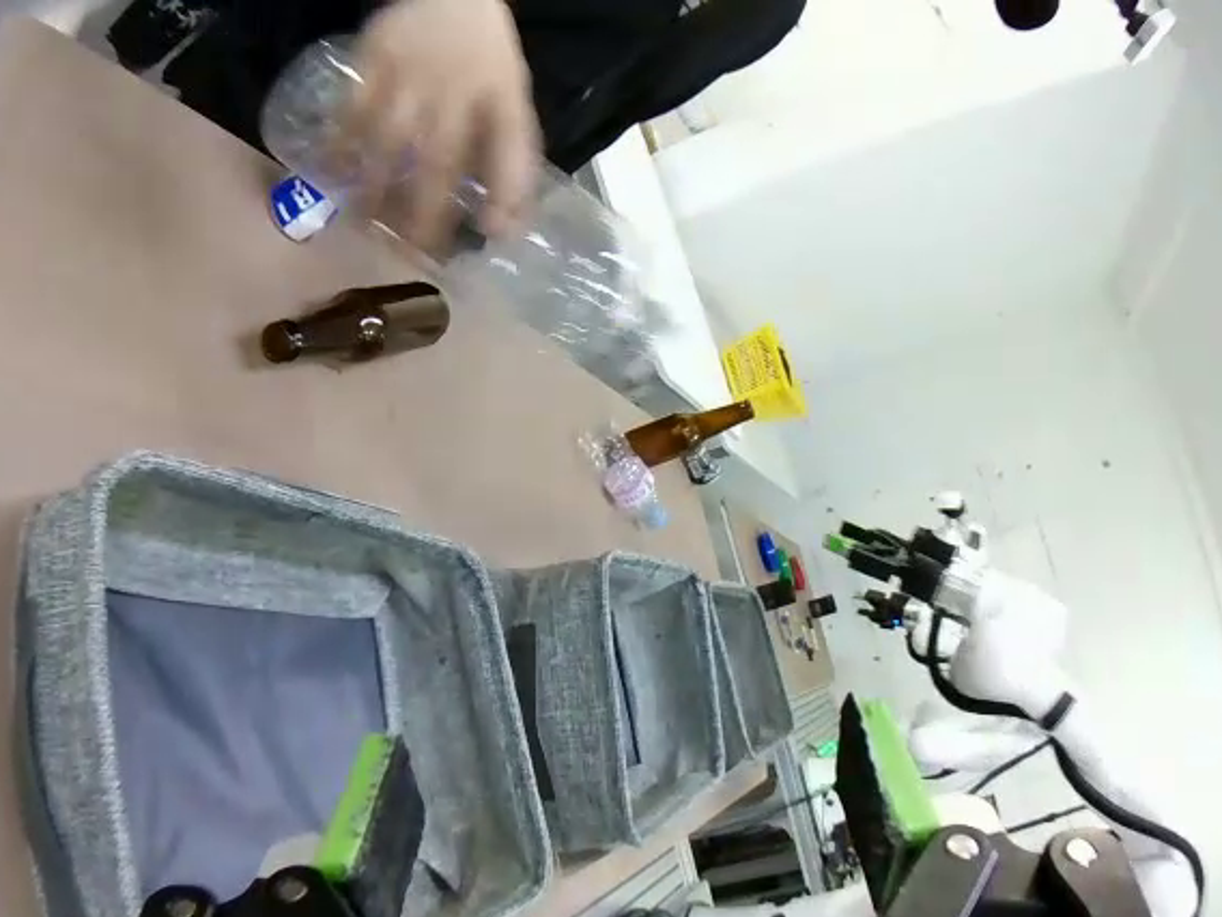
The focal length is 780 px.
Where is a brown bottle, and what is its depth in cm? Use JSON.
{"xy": [366, 323], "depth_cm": 50.4}
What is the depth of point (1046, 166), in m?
2.235
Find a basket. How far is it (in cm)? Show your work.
Pixel: (758, 371)
Opposite edges: (743, 337), (778, 418)
Size in pixels = √((778 - 743)² + (418 - 337)²) = 88 px
Real size ≈ 29.8 cm
Depth = focal length × real size / size in pixels = 780 × 29.8 / 88 = 264.1 cm
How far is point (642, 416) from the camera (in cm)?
116.4
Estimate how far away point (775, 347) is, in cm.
246.8
